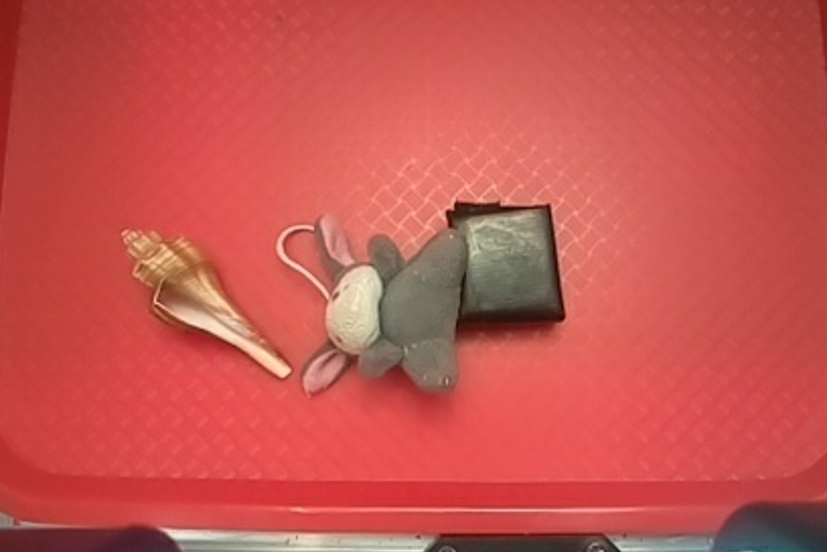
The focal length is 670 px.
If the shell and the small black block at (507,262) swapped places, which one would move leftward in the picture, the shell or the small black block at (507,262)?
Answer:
the small black block
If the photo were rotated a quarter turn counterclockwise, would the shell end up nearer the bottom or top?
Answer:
bottom
